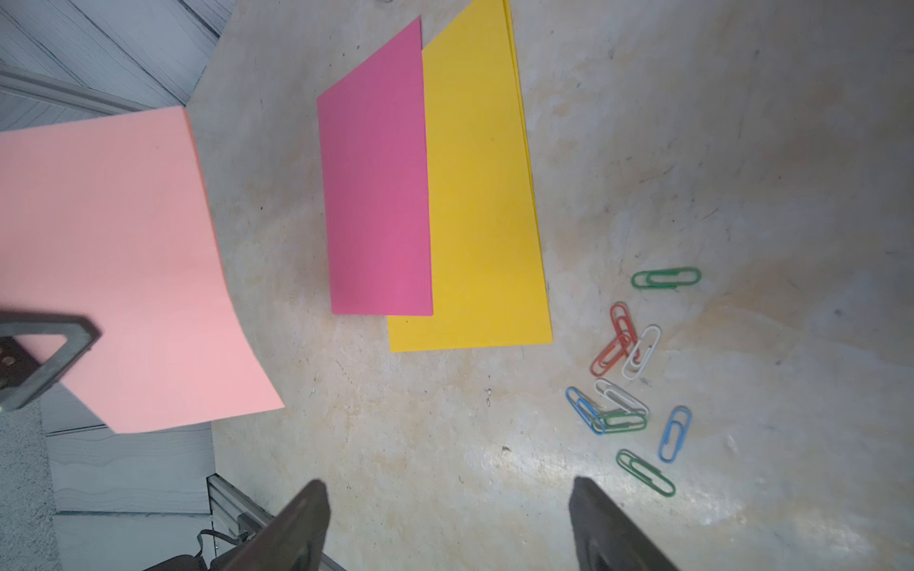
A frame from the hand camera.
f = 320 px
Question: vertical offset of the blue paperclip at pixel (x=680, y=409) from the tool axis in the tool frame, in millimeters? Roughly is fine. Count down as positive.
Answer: 24

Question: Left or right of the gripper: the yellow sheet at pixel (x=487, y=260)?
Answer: right

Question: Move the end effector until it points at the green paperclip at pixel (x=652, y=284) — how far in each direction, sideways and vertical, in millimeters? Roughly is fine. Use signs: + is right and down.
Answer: [98, -25]

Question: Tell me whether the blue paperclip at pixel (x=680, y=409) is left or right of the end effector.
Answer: right

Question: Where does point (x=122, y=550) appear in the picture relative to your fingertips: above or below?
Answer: below

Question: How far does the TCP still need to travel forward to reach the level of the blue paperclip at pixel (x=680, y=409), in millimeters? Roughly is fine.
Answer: 56

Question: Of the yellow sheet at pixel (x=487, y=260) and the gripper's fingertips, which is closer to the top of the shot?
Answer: the yellow sheet at pixel (x=487, y=260)

